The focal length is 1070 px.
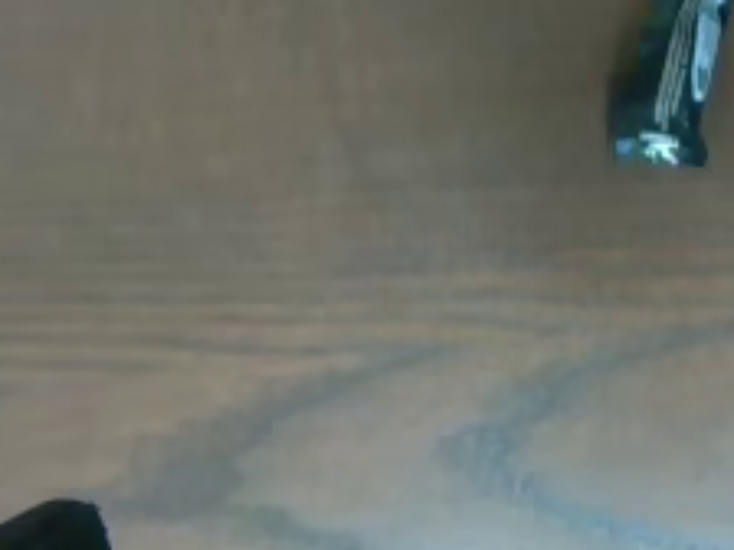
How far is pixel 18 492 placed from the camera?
373 mm

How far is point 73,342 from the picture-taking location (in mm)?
375

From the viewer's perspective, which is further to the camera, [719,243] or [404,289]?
[404,289]

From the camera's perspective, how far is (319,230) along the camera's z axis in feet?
1.183

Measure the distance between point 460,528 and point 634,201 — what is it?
0.382 ft

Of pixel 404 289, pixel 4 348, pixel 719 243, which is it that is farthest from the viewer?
pixel 4 348

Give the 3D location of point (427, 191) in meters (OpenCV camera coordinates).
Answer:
(0.021, -0.028, 0.354)

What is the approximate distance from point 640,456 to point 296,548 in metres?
0.110

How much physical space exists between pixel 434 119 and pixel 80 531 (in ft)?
0.887

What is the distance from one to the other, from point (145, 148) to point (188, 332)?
6.4 cm

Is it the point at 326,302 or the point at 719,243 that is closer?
the point at 719,243

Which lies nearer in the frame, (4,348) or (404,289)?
(404,289)

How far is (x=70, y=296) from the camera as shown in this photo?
0.377 meters

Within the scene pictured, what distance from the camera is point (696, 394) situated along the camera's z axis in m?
0.325

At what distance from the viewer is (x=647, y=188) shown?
337 mm

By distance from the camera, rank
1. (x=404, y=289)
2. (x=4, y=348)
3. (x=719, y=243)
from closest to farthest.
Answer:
(x=719, y=243) < (x=404, y=289) < (x=4, y=348)

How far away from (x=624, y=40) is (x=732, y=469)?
0.473 ft

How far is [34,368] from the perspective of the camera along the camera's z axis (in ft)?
1.237

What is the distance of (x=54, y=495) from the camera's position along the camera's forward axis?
370mm

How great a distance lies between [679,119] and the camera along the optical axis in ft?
1.043

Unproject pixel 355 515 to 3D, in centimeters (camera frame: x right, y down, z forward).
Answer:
(-0.2, 7.4, 34.6)

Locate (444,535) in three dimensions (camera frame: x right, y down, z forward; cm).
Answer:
(2.5, 8.0, 33.9)

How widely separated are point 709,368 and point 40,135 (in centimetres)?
23.7
